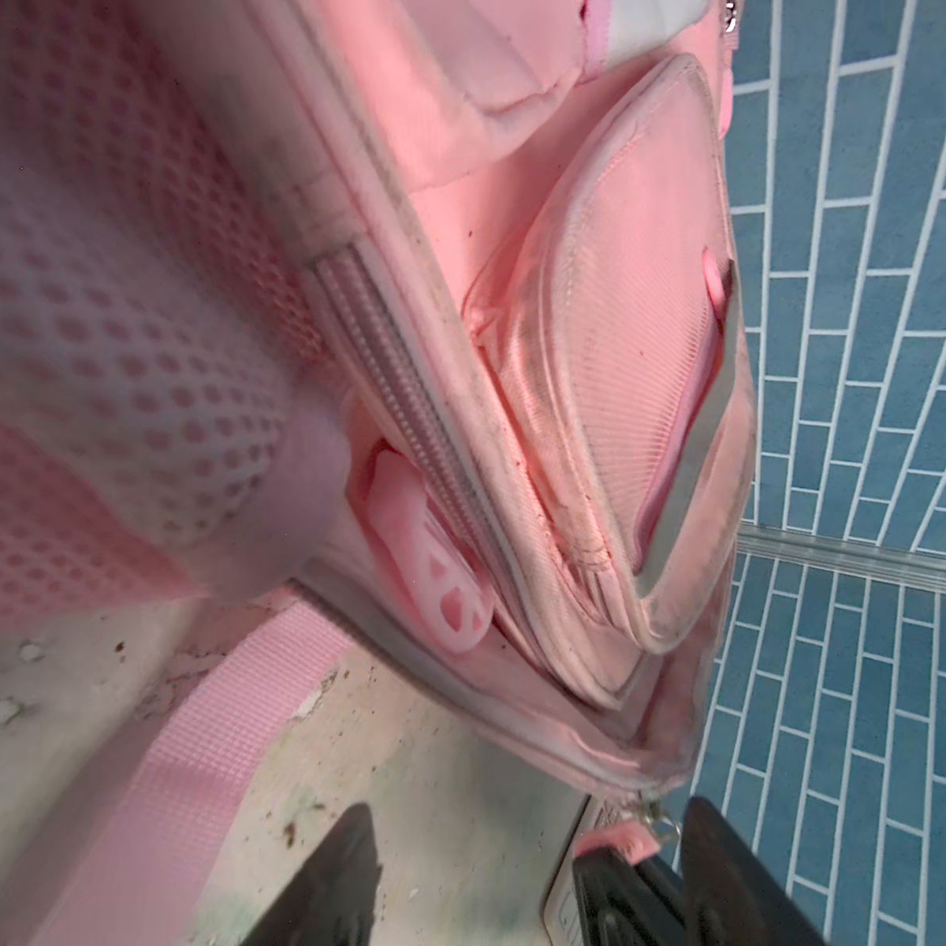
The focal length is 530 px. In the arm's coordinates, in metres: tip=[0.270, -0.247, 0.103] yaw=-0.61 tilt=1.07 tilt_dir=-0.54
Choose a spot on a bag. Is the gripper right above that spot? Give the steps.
Bag: at (415, 340)
Spot straight below the gripper: (204, 660)
Offset right in the image ≈ 0.009 m
Offset up in the image ≈ 0.075 m
Image right, in the arm's axes = (cos(yaw), sin(yaw)) = (cos(-0.61), sin(-0.61)) = (0.820, -0.573)
Image up, in the arm's axes = (-sin(yaw), cos(yaw)) = (0.573, 0.820)
Move = offset right × image right + offset up × image up = 0.009 × (0.820, -0.573) + 0.075 × (0.573, 0.820) = (0.050, 0.056) m
Target = tip + move = (0.270, -0.247) + (0.050, 0.056) = (0.320, -0.191) m
Length of the move = √(0.050² + 0.056²) = 0.075 m
Lined up (within 0.02 m)? 0.075 ≥ 0.02, so no
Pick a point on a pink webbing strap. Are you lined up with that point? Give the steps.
Pink webbing strap: at (179, 783)
Spot straight below the gripper: (204, 660)
Offset right in the image ≈ -0.014 m
Offset up in the image ≈ -0.024 m
Image right, in the arm's axes = (cos(yaw), sin(yaw)) = (cos(-0.61), sin(-0.61)) = (0.820, -0.573)
Image up, in the arm's axes = (-sin(yaw), cos(yaw)) = (0.573, 0.820)
Move = offset right × image right + offset up × image up = -0.014 × (0.820, -0.573) + (-0.024) × (0.573, 0.820) = (-0.025, -0.012) m
Target = tip + move = (0.270, -0.247) + (-0.025, -0.012) = (0.245, -0.259) m
Length of the move = √((-0.025)² + (-0.012)²) = 0.028 m
Lined up (within 0.02 m)? 0.028 ≥ 0.02, so no
